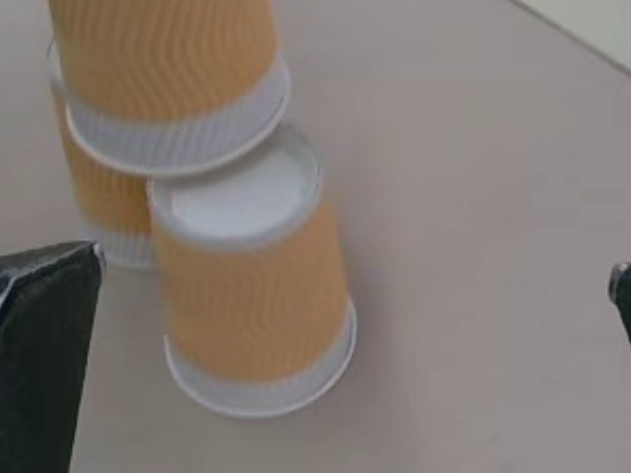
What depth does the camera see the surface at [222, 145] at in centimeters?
24.1 centimetres
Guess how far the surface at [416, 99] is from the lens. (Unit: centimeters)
39.0 centimetres
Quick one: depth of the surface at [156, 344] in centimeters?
30.4 centimetres
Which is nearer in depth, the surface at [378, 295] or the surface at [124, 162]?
The surface at [124, 162]
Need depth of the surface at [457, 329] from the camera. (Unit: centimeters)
30.6 centimetres
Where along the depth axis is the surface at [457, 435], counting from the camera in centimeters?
27.9 centimetres
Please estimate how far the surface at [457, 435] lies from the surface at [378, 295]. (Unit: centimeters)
6.2 centimetres
